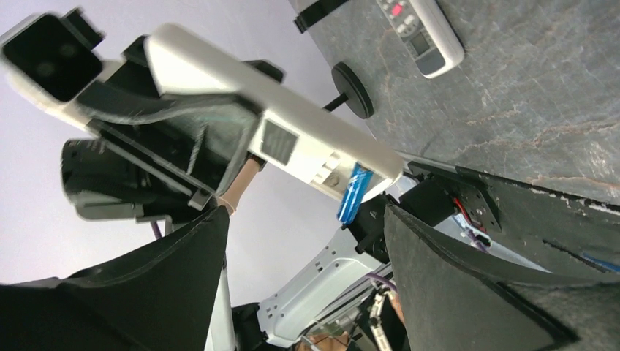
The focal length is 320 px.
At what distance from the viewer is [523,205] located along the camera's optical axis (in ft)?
0.996

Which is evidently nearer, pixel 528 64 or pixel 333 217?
pixel 528 64

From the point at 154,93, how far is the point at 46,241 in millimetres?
722

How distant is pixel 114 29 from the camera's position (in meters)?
0.647

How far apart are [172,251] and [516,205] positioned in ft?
1.096

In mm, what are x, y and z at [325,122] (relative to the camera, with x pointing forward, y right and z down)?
(142, 8, -24)

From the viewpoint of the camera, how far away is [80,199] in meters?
0.255

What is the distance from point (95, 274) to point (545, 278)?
0.318 ft

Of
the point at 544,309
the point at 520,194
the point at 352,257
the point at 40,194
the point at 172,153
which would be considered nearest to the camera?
the point at 544,309

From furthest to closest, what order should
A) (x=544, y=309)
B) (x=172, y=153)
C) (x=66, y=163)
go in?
1. (x=66, y=163)
2. (x=172, y=153)
3. (x=544, y=309)

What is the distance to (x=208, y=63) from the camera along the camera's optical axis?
0.454 ft

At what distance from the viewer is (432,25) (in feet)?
0.787

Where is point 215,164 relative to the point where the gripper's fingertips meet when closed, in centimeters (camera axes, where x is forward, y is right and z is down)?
(4.8, -5.7, -2.4)

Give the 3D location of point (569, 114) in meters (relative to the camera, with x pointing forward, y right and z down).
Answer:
(0.194, 0.163, -0.038)

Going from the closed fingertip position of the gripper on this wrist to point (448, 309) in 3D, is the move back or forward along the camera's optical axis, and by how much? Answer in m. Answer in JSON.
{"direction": "back", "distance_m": 0.069}

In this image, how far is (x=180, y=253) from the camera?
0.306 ft

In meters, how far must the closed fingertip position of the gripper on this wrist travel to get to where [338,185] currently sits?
0.033

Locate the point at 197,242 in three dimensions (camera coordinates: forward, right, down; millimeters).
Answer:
(106, -37, 22)

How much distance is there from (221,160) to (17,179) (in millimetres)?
729

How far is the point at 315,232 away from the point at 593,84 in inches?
25.25

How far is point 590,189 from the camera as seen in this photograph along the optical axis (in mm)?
216

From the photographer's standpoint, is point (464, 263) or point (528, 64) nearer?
point (464, 263)

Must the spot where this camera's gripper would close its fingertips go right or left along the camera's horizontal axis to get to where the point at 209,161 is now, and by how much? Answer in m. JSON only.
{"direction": "left", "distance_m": 0.060}

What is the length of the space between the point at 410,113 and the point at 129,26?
600mm

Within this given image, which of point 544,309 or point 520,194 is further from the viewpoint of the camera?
point 520,194

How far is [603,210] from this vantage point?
0.217 metres

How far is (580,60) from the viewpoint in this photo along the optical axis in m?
0.168
